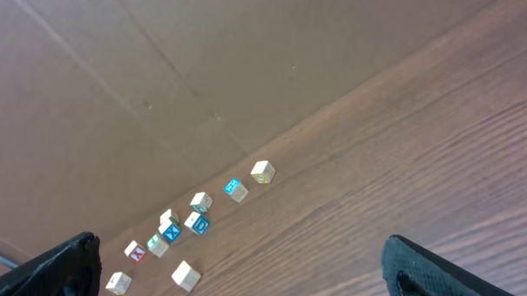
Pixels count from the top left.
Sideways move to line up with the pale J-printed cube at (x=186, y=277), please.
Left by 9.6 cm.
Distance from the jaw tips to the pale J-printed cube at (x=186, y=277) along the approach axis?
24.2 cm.
